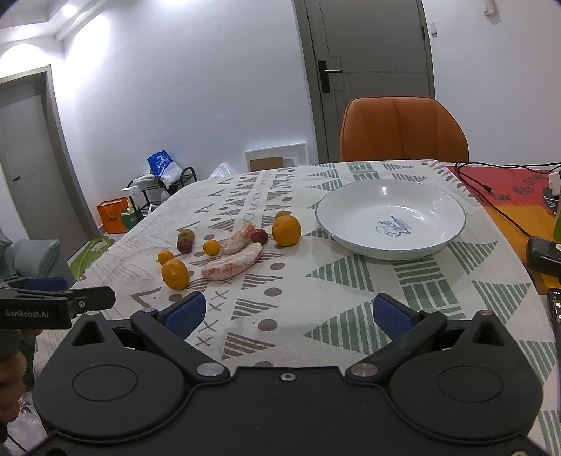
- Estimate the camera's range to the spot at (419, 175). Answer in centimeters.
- 50 centimeters
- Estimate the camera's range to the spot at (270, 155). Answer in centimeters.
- 186 centimeters
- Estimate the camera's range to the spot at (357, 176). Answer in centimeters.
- 54 centimeters
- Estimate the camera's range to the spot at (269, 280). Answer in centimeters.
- 31 centimeters
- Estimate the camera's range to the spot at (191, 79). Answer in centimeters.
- 164 centimeters
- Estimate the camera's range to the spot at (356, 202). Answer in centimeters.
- 40 centimeters
